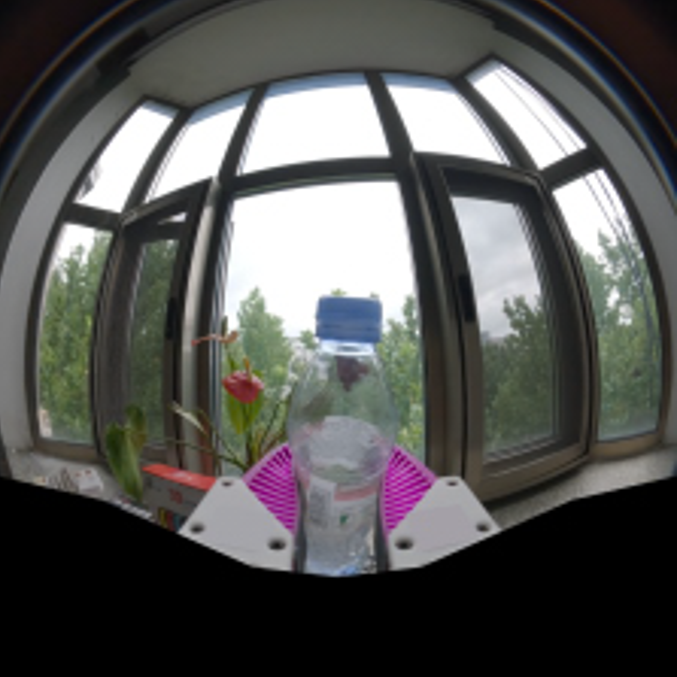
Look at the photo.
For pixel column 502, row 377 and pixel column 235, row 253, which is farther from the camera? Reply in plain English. That would be pixel column 235, row 253.
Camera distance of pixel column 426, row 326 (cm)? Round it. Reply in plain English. Roughly 70cm.
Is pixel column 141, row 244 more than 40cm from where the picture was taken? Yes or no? Yes
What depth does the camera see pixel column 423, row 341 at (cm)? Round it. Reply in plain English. Roughly 70cm from the viewpoint.
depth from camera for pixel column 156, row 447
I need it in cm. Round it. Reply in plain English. Roughly 68cm from the viewpoint.
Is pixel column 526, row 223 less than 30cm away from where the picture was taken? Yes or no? No
